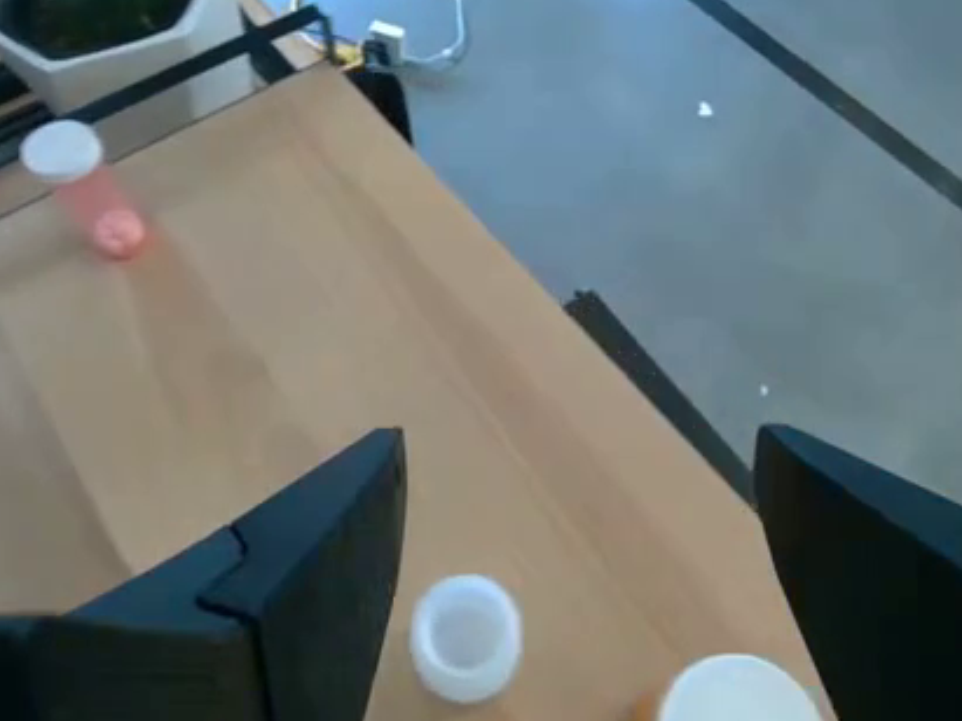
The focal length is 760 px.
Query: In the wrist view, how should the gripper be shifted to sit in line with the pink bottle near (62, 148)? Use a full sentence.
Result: In the plane normal to the approach direction, the tool must move to align with the pink bottle near (62, 148) by 0.186 meters to the left and 0.018 meters up.
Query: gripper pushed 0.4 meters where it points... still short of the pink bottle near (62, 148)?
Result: no
